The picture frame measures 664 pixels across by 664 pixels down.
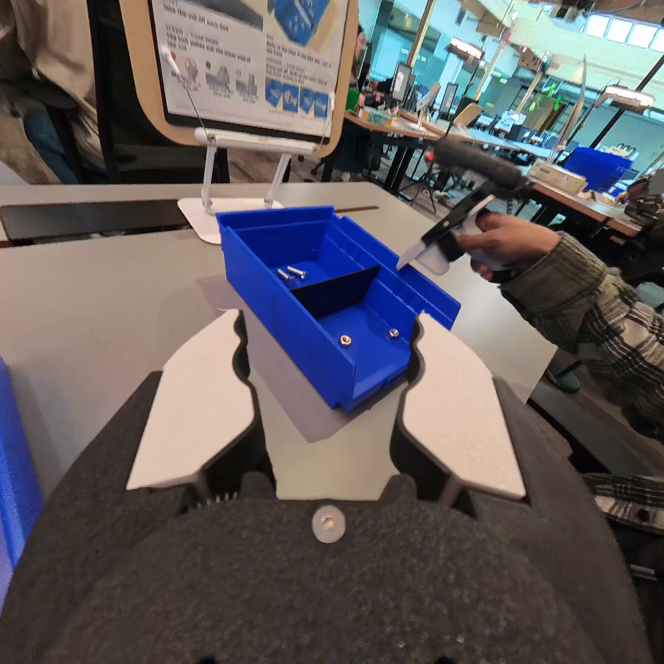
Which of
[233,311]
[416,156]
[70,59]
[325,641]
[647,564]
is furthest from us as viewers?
[416,156]

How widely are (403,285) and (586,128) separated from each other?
5.87 metres

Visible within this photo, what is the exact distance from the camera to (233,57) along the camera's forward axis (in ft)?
1.24

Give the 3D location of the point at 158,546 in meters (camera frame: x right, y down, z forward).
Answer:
(-0.029, 0.035, 0.046)

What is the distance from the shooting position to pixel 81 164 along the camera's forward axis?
1.01m

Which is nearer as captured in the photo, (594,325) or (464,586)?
(464,586)

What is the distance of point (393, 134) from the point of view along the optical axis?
2493 millimetres

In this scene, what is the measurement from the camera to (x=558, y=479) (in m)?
0.06

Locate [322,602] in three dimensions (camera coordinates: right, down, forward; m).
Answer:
(-0.001, 0.040, 0.041)

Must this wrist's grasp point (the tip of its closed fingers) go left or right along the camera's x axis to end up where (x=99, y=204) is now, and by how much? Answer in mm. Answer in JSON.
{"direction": "left", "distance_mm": 398}

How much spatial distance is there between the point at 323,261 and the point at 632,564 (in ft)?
1.72

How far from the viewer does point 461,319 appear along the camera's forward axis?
545 mm

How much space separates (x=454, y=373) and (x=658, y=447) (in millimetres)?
2441

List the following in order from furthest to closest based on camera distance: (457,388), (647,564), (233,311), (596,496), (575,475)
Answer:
(596,496) > (647,564) > (233,311) > (457,388) > (575,475)

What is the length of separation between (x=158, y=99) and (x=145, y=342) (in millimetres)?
310

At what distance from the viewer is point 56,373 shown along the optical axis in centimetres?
27.3

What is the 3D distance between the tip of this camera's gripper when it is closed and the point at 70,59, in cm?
132.6

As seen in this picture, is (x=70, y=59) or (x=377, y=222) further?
(x=70, y=59)

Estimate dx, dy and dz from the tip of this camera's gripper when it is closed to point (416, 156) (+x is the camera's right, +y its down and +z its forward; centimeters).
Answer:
(148.5, -305.2, 472.6)

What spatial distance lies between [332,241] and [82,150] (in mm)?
1150

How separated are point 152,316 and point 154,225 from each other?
0.731 ft

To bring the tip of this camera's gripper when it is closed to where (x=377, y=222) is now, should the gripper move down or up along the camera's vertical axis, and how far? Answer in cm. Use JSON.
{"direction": "up", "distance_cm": 29.3}

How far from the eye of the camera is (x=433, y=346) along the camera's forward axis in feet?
0.33

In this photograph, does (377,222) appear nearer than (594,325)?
No

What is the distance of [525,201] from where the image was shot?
2493 millimetres

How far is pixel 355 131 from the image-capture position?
8.511 feet

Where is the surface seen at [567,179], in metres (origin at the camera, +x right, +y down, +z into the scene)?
(1.346, -0.872, 1.591)
